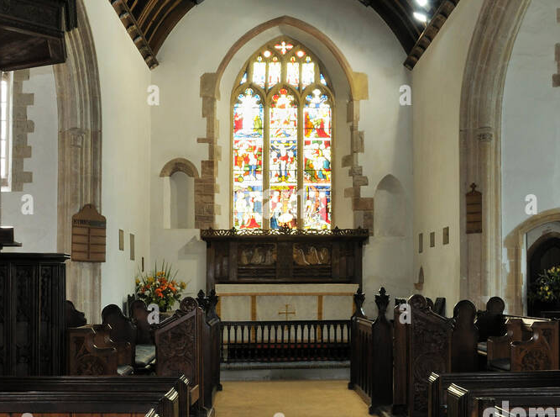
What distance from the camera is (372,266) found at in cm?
1283

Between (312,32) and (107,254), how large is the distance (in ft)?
19.0

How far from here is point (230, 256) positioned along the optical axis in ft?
41.3

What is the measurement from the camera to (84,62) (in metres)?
9.34

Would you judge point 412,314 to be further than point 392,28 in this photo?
No

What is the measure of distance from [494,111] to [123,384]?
7332 mm

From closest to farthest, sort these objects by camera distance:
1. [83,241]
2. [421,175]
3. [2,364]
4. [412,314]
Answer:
1. [2,364]
2. [412,314]
3. [83,241]
4. [421,175]

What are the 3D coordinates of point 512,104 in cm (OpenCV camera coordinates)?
(304, -135, 1018)

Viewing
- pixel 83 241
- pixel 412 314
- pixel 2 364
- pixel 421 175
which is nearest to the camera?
pixel 2 364

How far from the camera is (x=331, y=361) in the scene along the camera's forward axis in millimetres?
8763

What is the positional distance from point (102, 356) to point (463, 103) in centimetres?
636

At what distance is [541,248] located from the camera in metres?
10.2

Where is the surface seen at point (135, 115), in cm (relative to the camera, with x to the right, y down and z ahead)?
(-221, -141, 1193)

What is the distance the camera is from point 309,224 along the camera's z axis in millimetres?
13423

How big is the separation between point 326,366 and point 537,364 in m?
2.88

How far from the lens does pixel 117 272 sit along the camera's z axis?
10199 mm

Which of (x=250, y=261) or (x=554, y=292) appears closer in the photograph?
(x=554, y=292)

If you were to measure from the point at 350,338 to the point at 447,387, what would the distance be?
359cm

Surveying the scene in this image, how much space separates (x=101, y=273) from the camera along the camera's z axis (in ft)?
30.5

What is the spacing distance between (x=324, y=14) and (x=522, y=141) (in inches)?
186

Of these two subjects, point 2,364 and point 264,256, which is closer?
point 2,364

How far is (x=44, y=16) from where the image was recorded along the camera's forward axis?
495cm

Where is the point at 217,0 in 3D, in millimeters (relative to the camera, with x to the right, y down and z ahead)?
(-1072, -3525, 13353)
